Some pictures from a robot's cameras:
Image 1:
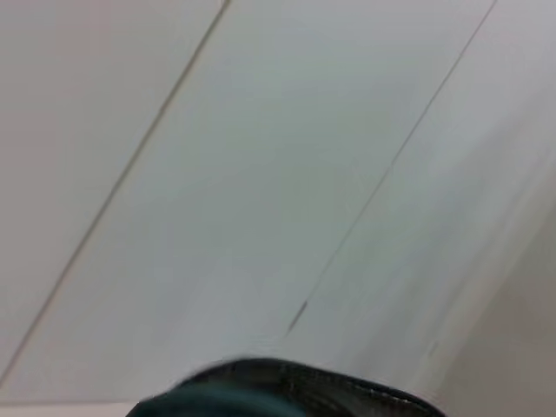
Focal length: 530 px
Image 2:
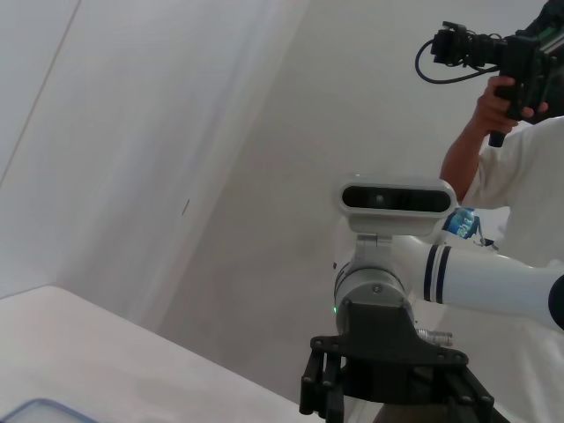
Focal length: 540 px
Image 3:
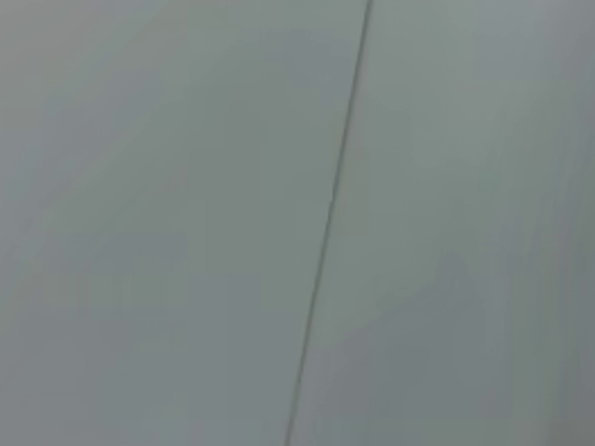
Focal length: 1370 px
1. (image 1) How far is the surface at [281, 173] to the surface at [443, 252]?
roughly 24.6 inches
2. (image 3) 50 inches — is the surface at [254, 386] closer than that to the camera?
yes
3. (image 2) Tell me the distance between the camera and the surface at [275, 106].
Approximately 67.4 inches.
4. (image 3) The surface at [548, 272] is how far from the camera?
I'd say 39.4 inches.
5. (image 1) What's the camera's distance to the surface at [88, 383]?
Estimated at 18.9 inches.
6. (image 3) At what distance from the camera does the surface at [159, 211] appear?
Roughly 24.9 inches.
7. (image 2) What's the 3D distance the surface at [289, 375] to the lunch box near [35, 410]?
Around 51.5 inches.
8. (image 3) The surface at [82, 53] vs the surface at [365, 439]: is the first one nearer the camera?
yes
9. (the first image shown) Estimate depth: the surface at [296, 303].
Maybe 27.7 inches.
